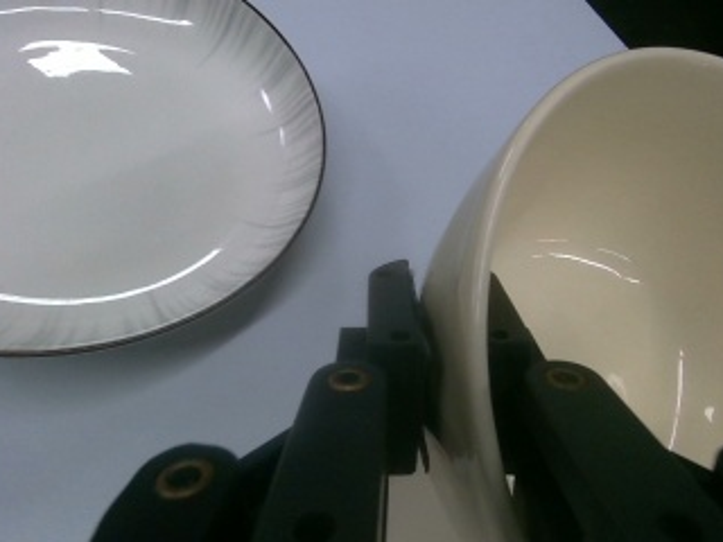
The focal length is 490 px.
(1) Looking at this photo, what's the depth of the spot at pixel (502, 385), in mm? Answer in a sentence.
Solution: The spot at pixel (502, 385) appears at a camera distance of 70 millimetres.
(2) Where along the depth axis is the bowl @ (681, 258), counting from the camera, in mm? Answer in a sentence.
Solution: From the viewpoint of this photo, the bowl @ (681, 258) is 129 millimetres away.
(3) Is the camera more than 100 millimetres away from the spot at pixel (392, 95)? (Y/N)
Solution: Y.
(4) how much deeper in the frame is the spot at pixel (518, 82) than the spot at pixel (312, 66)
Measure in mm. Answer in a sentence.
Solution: The spot at pixel (518, 82) sits deeper in the scene than the spot at pixel (312, 66), by 50 millimetres.
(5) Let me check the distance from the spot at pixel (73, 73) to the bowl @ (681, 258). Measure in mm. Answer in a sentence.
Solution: The Euclidean distance from the spot at pixel (73, 73) to the bowl @ (681, 258) measures 232 millimetres.
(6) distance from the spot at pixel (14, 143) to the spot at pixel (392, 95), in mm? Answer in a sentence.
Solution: The distance of the spot at pixel (14, 143) from the spot at pixel (392, 95) is about 172 millimetres.
